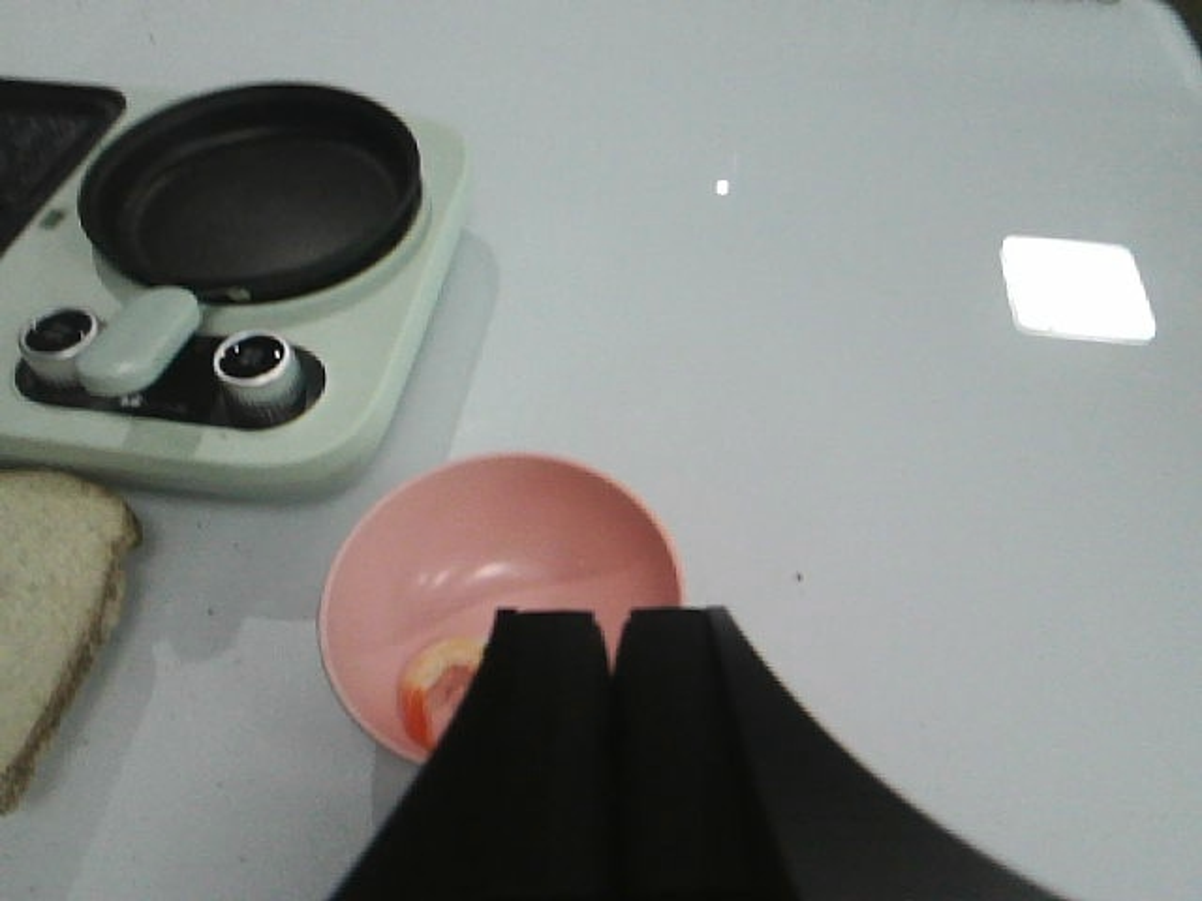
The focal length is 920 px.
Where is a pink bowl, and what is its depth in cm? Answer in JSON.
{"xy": [508, 530], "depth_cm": 39.9}
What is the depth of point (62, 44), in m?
0.68
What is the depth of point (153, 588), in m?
0.41
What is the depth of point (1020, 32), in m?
0.71
